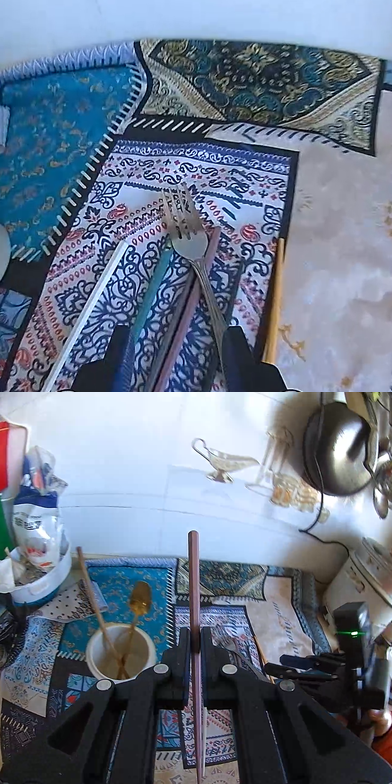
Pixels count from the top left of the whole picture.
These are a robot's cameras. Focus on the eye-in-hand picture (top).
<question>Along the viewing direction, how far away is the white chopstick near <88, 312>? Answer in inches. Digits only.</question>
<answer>8.5</answer>
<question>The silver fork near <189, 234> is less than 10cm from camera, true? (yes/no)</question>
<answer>no</answer>
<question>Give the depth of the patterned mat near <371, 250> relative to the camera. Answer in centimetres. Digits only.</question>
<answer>22.2</answer>
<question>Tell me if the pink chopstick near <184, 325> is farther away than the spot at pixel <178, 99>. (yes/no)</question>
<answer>no</answer>
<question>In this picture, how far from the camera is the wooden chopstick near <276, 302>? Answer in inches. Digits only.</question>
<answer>8.1</answer>
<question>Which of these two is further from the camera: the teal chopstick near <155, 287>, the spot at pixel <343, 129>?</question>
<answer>spot at pixel <343, 129></answer>
